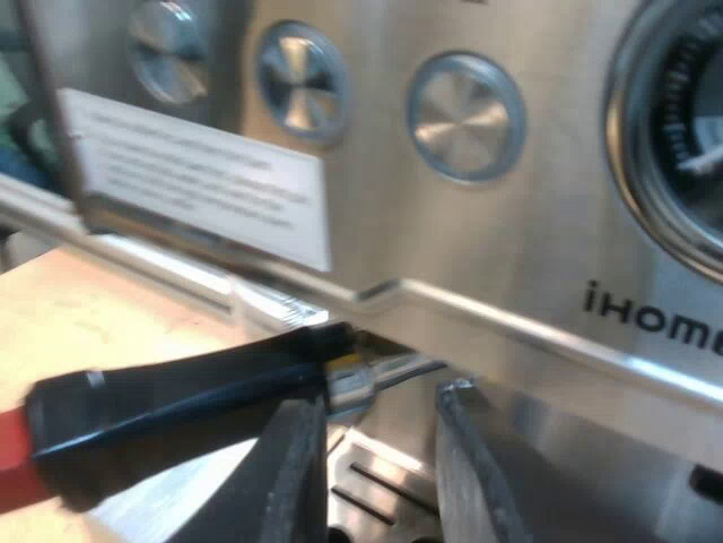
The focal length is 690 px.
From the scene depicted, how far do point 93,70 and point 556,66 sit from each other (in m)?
0.100

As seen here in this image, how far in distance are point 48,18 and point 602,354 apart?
5.13 inches

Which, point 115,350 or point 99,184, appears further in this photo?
point 115,350

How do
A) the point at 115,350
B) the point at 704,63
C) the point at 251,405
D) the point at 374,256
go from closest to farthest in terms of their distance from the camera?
the point at 704,63 → the point at 374,256 → the point at 251,405 → the point at 115,350

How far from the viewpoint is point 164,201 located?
0.516ft

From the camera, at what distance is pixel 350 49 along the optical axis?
0.111 meters

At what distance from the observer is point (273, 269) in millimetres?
148

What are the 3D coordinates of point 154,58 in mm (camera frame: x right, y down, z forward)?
(-42, -44, 136)

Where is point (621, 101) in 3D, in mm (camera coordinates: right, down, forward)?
(33, -24, 93)

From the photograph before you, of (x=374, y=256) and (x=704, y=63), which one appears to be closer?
(x=704, y=63)

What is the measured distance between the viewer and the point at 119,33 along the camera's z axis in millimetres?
138

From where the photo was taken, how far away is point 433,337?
13.3 centimetres

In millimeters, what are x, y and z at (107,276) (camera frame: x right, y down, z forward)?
(-212, -6, 559)

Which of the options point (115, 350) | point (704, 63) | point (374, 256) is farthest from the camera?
point (115, 350)

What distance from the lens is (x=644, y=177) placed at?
96 millimetres

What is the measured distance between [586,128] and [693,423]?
0.050m

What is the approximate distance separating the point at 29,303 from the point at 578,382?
50.4 cm

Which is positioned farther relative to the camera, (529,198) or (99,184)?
(99,184)

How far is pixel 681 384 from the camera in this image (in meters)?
0.108

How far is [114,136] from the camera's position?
155 mm

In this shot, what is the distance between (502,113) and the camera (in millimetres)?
103

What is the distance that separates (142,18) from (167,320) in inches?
15.90
